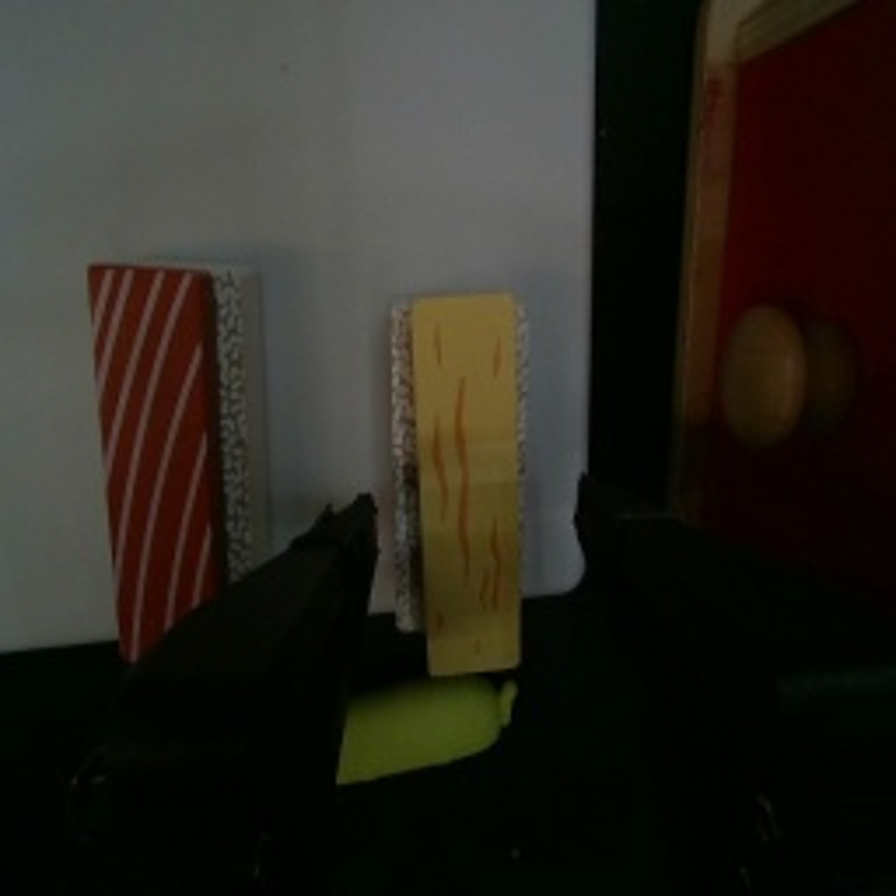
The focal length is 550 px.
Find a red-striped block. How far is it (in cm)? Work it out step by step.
Pixel: (155, 327)
Edge pixels: (107, 464), (218, 455)
Size in the image = √((218 − 107)² + (464 − 455)²) = 111 px
Physical size ≈ 2.6 cm
Distance from the camera = focal length × physical size / size in the image = 550 × 2.6 / 111 = 12.9 cm
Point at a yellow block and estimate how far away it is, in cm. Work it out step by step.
Pixel: (463, 348)
Edge pixels: (423, 485), (521, 483)
Size in the image = √((521 − 423)² + (485 − 483)²) = 98 px
Physical size ≈ 2.6 cm
Distance from the camera = focal length × physical size / size in the image = 550 × 2.6 / 98 = 14.6 cm
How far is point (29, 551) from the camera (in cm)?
16.7
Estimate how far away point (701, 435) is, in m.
0.17
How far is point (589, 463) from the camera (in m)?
0.18
